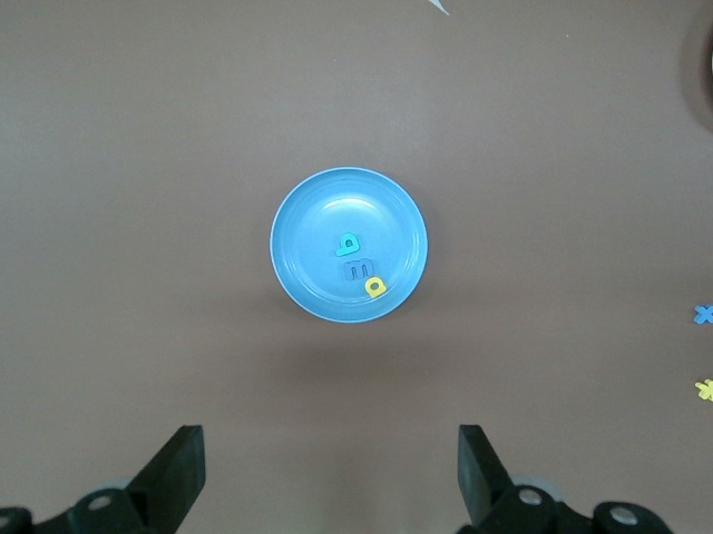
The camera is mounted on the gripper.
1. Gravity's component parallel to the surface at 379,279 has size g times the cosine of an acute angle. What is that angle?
83 deg.
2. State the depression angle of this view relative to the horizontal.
81 deg.
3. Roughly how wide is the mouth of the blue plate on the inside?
18 centimetres.
